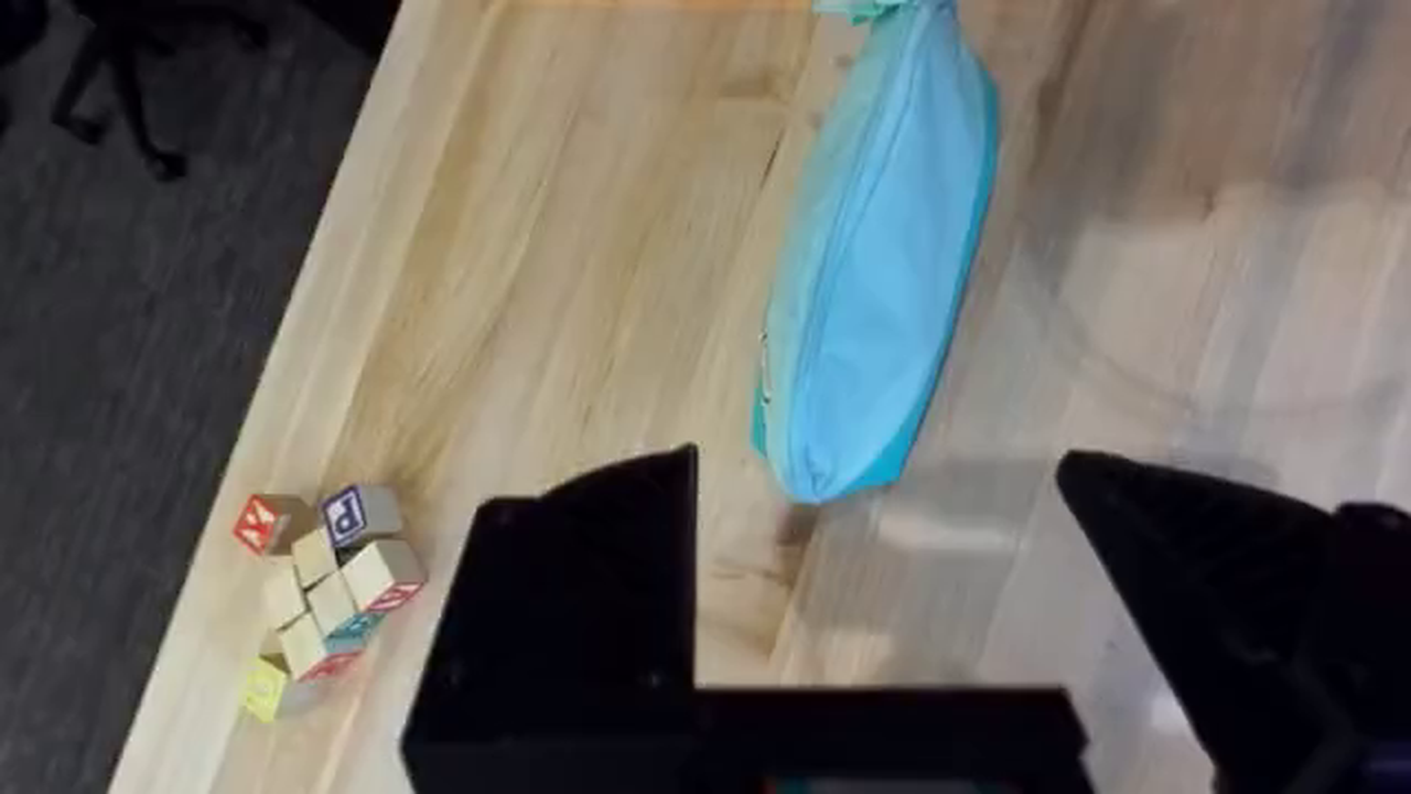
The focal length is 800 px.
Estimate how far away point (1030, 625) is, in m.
0.360
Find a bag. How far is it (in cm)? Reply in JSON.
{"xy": [898, 173], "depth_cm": 33.0}
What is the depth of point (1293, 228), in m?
0.347
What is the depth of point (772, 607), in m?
0.404
